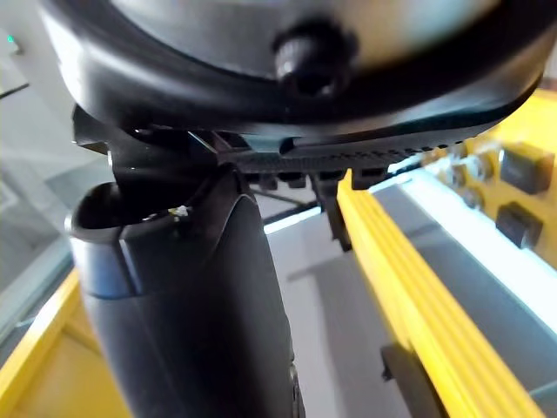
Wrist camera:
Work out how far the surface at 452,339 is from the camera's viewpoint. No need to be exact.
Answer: Approximately 25 cm
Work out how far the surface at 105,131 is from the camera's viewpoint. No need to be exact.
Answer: Approximately 7 cm
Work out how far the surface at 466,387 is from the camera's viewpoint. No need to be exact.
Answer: Approximately 22 cm
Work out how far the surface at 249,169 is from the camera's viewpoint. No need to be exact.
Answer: Approximately 8 cm
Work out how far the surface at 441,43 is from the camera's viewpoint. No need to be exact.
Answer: Approximately 5 cm
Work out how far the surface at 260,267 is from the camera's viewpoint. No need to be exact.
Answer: Approximately 8 cm
